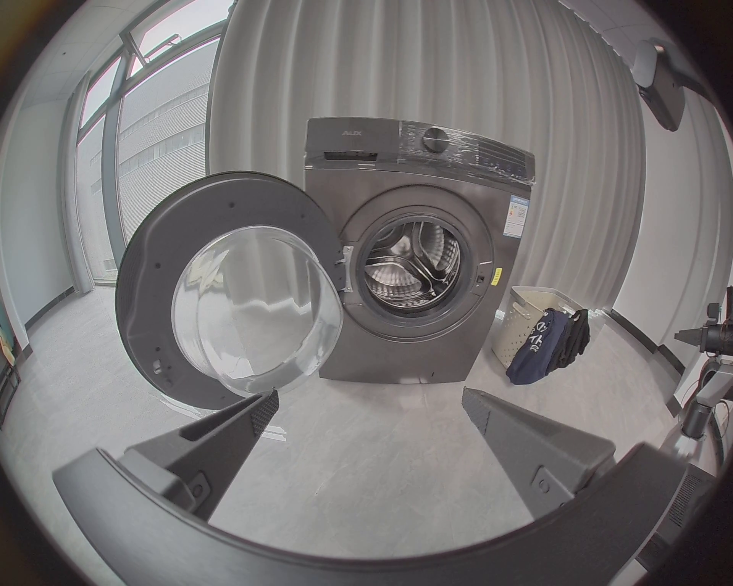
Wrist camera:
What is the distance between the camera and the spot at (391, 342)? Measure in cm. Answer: 62.9 centimetres
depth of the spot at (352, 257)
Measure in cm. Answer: 51.3 centimetres
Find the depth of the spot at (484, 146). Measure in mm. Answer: 363 millimetres
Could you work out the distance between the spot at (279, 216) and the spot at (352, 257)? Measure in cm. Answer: 23.8 centimetres
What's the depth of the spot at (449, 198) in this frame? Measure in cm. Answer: 43.3 centimetres
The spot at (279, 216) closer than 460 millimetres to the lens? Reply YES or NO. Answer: YES
